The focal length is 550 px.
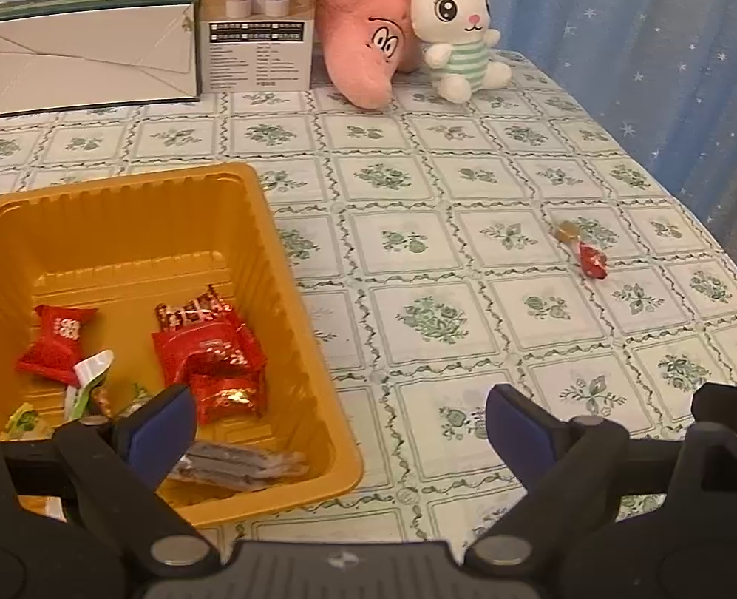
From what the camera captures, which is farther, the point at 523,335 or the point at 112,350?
the point at 523,335

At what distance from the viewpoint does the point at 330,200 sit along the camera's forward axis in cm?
49.5

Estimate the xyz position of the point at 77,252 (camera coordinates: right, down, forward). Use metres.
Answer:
(-0.227, -0.034, 0.389)

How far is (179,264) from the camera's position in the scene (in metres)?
0.419

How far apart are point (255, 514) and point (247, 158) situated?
38.2cm

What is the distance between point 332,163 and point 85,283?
264mm

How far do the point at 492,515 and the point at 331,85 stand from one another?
21.63 inches

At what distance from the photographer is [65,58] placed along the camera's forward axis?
514 millimetres

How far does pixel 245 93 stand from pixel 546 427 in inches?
24.17

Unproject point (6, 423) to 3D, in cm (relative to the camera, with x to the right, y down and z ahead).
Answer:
(-21.8, 8.0, 27.8)

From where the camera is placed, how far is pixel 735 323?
0.454 m

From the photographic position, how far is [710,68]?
0.872 metres

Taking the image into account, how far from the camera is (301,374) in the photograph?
29.7 centimetres

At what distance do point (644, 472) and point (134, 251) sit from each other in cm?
40.2

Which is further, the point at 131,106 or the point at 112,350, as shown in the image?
the point at 131,106

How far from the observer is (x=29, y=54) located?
1.627 feet

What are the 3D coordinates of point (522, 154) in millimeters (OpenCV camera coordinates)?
(176, -162, 597)

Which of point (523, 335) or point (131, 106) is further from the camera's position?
point (131, 106)

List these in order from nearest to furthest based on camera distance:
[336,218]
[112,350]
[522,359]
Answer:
1. [112,350]
2. [522,359]
3. [336,218]

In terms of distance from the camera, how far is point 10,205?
1.145 ft

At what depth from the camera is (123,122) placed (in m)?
0.550

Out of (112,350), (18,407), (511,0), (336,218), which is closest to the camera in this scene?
(18,407)

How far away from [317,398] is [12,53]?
1.771 feet
